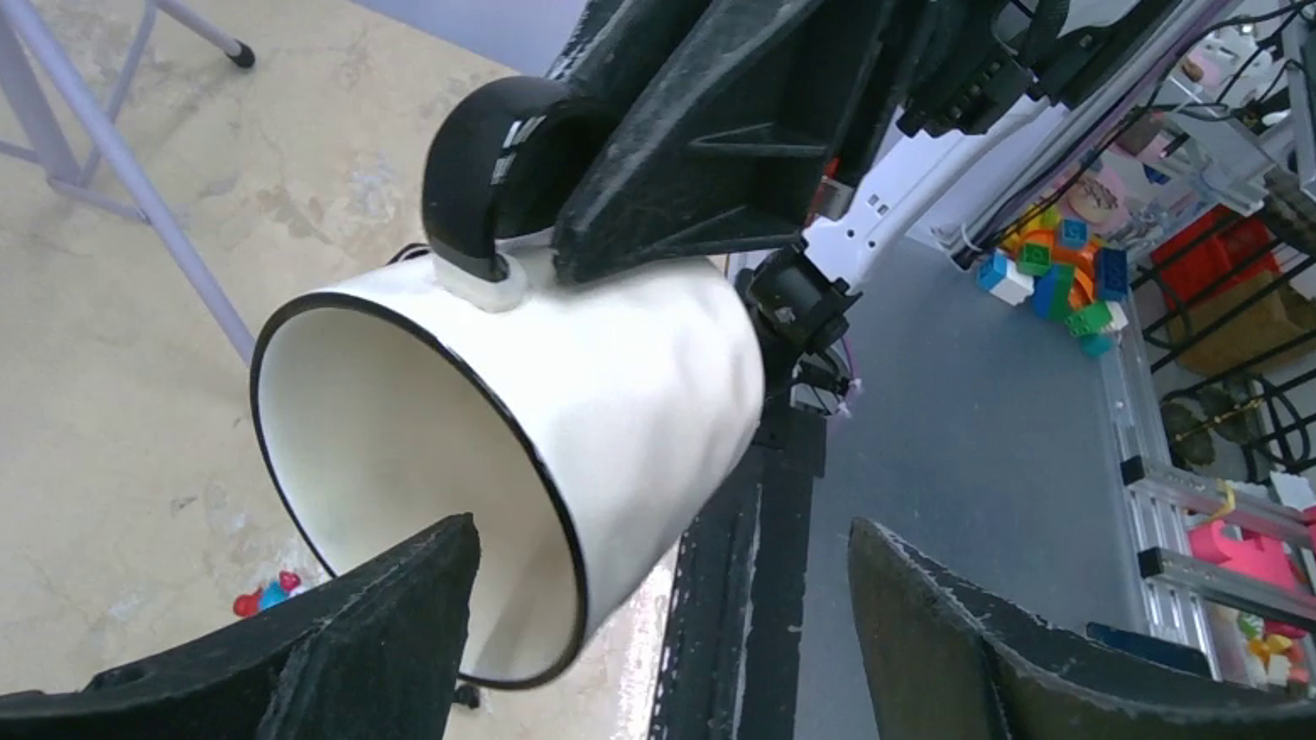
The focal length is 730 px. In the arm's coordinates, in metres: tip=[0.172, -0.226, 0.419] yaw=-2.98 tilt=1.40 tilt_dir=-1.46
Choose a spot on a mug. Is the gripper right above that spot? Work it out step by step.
Mug: pixel (553, 414)
Where the gripper would land: (661, 531)
Error right in the image: about -0.028 m
Error up in the image: about 0.004 m
Image right, in the arm's axes = (cos(yaw), sin(yaw)) = (cos(-2.98), sin(-2.98)) = (-0.987, -0.161)
Image up, in the arm's axes = (-sin(yaw), cos(yaw)) = (0.161, -0.987)
Move = error right * image right + error up * image up = -0.028 * (-0.987, -0.161) + 0.004 * (0.161, -0.987) = (0.028, 0.001) m
Goal = tip + move = (0.172, -0.226) + (0.028, 0.001) = (0.200, -0.225) m
Distance to move = sqrt(0.028^2 + 0.001^2) = 0.028 m
Lined up (within 0.02 m)? 0.028 >= 0.02, so no
